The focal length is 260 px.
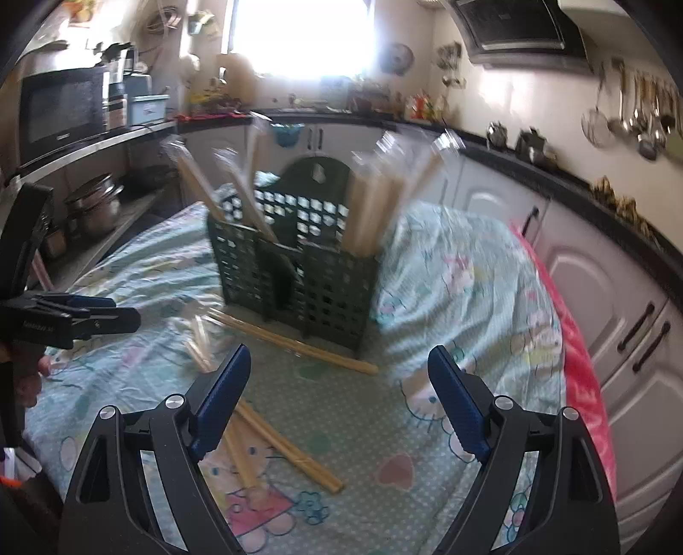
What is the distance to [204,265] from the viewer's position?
1.116 ft

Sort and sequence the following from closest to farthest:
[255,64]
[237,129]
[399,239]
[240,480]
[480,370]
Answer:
[240,480] < [480,370] < [399,239] < [237,129] < [255,64]

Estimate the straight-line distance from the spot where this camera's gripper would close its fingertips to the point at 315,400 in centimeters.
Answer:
10.0

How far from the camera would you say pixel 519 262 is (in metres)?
0.409

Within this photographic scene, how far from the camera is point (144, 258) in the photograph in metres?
0.344

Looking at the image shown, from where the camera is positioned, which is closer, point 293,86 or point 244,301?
point 244,301

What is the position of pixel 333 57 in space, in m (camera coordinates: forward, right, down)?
(1.481, -0.047, -1.720)

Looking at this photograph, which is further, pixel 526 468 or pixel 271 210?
pixel 271 210

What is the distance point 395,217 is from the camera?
0.153 metres

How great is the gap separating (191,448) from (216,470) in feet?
0.438

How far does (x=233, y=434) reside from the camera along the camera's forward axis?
0.551ft

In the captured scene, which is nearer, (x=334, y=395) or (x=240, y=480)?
(x=240, y=480)

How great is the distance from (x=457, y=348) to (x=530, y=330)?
12.7cm

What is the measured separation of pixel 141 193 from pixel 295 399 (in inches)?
55.65

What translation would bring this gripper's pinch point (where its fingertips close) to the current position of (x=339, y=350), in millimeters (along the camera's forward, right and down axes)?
(120, -1, 31)

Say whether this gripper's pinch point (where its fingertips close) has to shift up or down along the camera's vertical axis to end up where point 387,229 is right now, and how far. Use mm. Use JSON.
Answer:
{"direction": "up", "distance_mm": 69}

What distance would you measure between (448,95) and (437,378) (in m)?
2.086

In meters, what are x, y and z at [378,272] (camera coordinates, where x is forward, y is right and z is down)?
(0.189, 0.029, -0.006)

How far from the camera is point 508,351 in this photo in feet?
0.817

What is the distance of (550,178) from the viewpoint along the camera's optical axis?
43.2cm

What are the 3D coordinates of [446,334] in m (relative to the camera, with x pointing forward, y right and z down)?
(0.270, 0.119, 0.060)

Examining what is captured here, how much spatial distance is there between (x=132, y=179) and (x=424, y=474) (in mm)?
1626

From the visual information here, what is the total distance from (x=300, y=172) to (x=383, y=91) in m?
1.942

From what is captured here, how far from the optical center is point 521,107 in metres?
0.893

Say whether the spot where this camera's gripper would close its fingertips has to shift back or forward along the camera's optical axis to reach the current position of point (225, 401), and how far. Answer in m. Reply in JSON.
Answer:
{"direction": "back", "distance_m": 0.045}

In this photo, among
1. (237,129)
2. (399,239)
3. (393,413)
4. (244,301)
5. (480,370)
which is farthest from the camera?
(237,129)

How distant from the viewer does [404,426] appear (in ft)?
0.612
